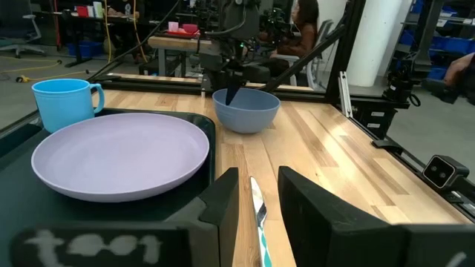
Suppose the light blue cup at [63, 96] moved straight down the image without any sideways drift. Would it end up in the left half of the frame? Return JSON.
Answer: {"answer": "yes"}
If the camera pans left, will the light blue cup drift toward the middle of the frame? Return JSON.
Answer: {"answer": "yes"}
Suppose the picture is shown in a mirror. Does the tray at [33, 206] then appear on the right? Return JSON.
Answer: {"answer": "yes"}
